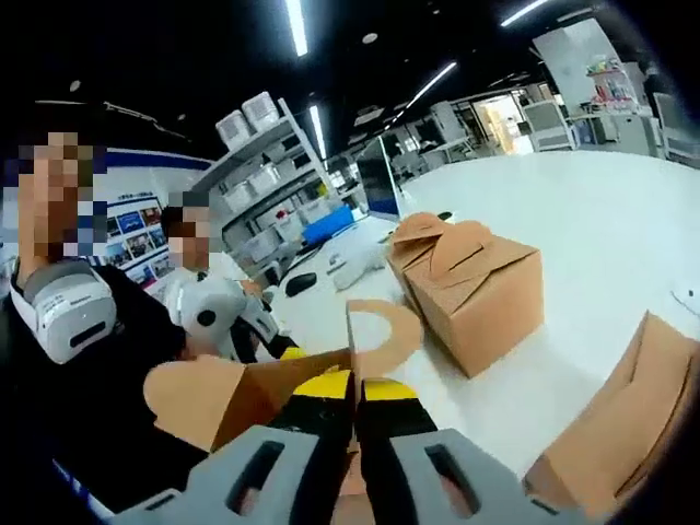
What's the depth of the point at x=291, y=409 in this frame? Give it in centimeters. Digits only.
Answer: 7.0
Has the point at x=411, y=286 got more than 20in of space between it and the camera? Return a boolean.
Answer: False
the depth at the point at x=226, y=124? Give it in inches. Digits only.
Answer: 70.3
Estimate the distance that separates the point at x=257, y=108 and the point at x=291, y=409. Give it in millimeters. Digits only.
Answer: 2572
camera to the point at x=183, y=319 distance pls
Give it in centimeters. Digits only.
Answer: 19.9
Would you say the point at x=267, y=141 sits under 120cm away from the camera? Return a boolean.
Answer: False
